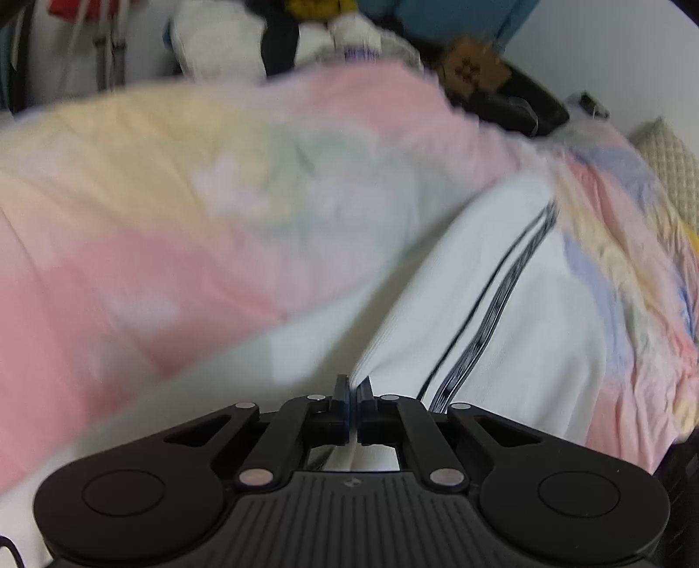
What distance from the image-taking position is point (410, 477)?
6.2 centimetres

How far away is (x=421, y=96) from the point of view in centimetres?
38.9

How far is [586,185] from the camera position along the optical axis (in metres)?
0.663

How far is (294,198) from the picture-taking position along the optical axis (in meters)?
0.277

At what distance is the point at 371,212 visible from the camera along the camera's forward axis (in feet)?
0.977

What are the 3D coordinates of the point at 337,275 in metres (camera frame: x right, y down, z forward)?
(-0.009, -0.019, 0.251)

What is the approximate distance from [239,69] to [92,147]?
2.093ft

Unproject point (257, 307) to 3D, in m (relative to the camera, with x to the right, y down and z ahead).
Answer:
(-0.062, 0.004, 0.216)

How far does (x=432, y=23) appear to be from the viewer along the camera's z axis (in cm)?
115.7

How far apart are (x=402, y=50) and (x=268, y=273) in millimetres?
1038

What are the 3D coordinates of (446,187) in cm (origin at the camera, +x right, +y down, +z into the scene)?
(11.1, -12.9, 34.9)

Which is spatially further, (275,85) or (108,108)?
(275,85)

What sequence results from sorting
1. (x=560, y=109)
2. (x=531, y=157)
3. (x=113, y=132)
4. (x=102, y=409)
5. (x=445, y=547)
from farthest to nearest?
(x=560, y=109), (x=531, y=157), (x=113, y=132), (x=102, y=409), (x=445, y=547)

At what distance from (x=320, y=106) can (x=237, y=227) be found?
215 mm

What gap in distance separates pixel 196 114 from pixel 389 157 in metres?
0.221

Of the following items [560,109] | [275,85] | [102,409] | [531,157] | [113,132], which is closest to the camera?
[102,409]

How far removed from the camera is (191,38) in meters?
0.609

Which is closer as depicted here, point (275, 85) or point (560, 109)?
point (275, 85)

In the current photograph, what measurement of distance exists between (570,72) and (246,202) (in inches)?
72.56

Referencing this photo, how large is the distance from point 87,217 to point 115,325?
0.098m

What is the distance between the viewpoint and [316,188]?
0.953ft

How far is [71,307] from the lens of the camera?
0.523ft

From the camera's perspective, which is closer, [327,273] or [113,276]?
[113,276]
